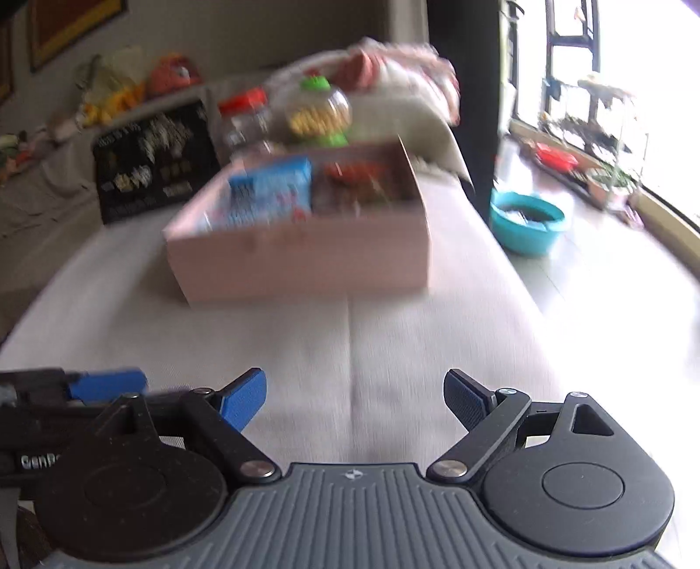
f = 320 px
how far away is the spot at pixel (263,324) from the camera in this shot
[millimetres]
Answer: 232 millimetres
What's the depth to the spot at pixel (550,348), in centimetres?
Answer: 18.7 centimetres
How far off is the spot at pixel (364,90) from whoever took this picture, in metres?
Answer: 0.409 metres
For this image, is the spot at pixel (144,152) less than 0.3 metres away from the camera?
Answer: no
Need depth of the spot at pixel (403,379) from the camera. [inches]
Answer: 7.2 inches
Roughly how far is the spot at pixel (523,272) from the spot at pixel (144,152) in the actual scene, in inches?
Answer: 49.7 inches
